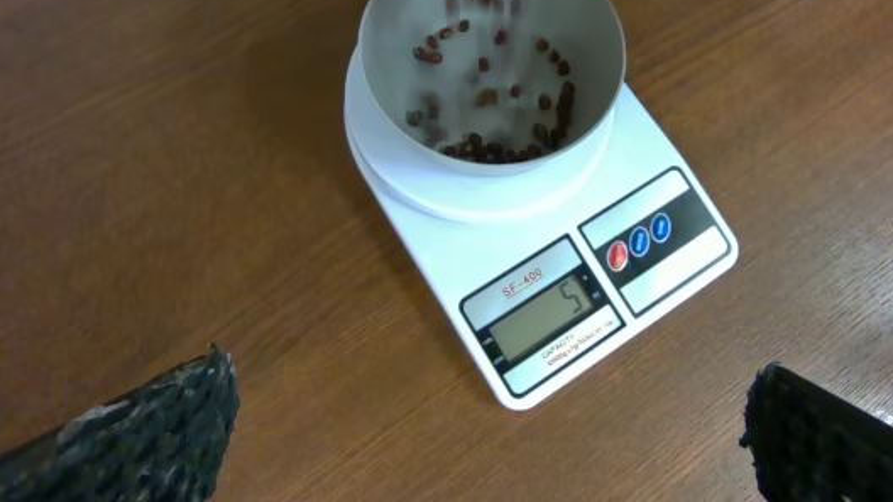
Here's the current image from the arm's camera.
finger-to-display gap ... 18.5 cm
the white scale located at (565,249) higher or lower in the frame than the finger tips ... higher
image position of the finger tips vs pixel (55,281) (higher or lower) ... lower
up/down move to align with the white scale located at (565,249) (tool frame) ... down: 7.6 cm
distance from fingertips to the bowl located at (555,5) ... 23.0 cm
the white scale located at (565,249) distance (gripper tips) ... 19.2 cm
